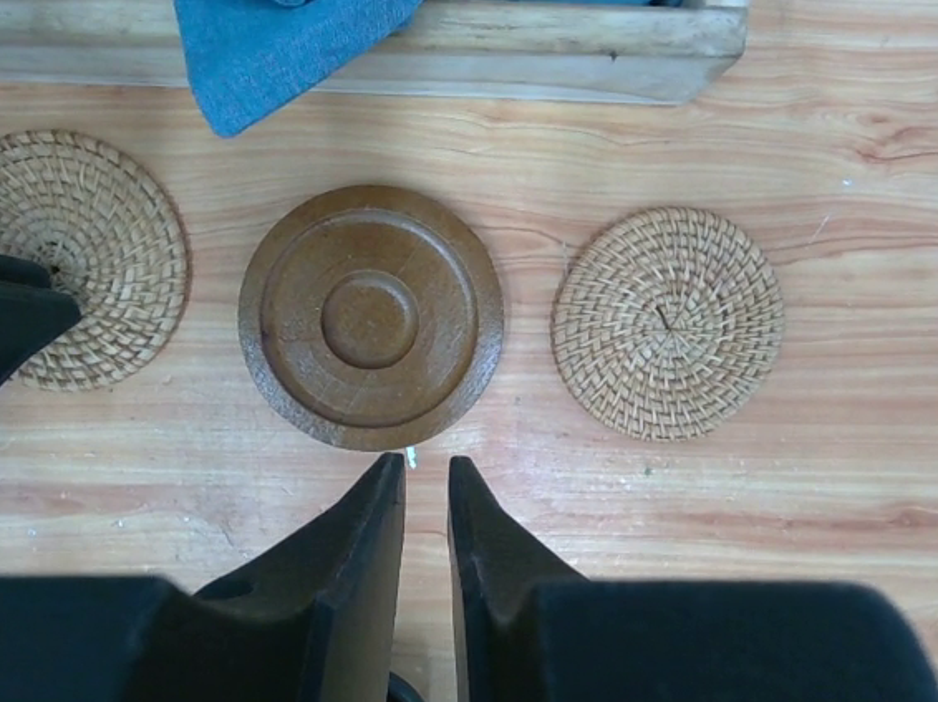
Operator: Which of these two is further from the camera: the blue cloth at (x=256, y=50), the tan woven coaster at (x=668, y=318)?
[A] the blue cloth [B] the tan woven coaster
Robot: B
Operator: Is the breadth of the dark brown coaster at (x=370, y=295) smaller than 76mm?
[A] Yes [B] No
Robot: B
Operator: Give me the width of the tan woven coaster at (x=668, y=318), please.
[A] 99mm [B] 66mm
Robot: A
